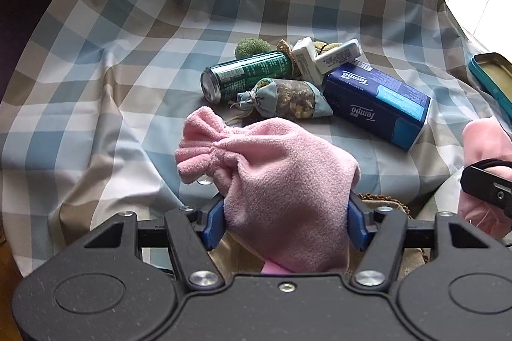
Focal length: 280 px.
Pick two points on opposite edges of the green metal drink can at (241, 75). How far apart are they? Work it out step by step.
Real span ≈ 14.6 cm
Edge pixels: (201, 88), (290, 61)
Apparent span = √((290 - 201)² + (88 - 61)²) = 93 px
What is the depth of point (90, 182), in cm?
24.8
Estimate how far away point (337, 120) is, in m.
0.421
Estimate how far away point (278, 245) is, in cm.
11.6
